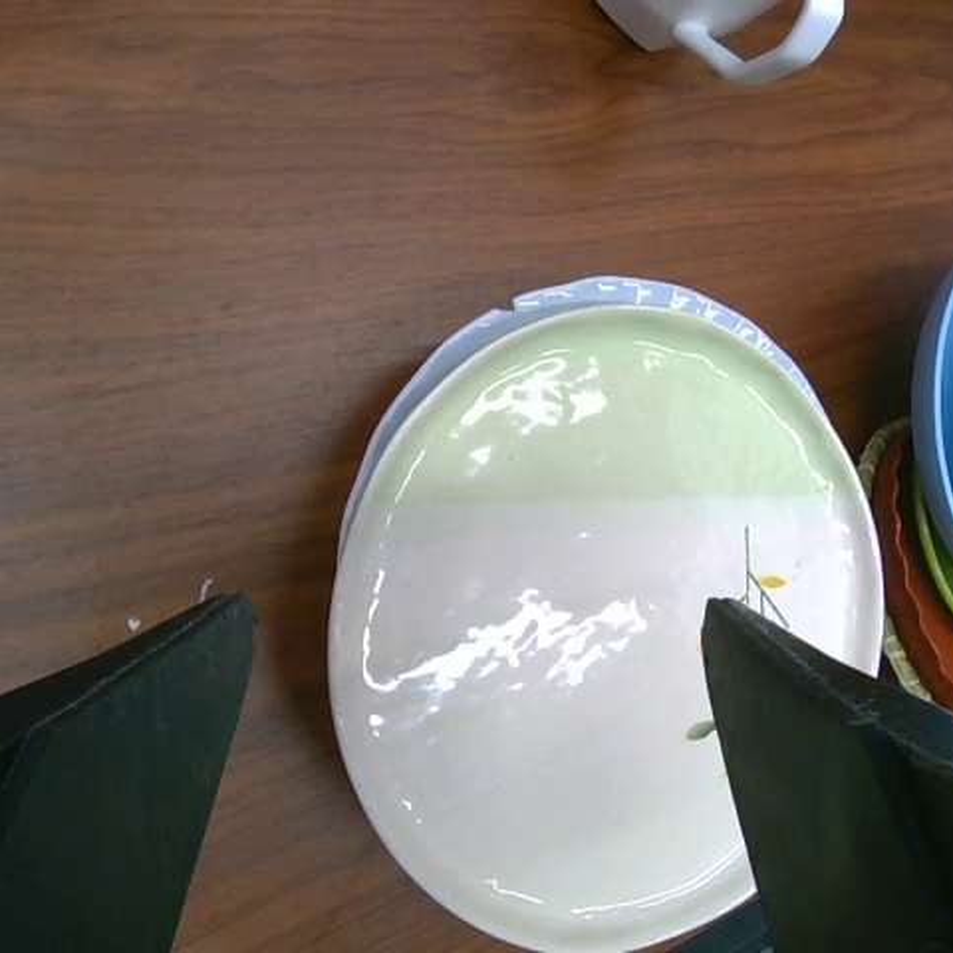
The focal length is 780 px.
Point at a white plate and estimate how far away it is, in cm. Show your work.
Position in the image: (574, 491)
Endpoints: (441, 901), (747, 347)
Size in the image = sqrt((747 - 441)**2 + (901 - 347)**2) = 633 px
Actual size ~ 20.4 cm
Depth = focal length * actual size / size in the image = 780 * 20.4 / 633 = 25.1 cm
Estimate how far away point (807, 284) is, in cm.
37.1
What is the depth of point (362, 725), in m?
0.213
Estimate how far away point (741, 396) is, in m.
0.277
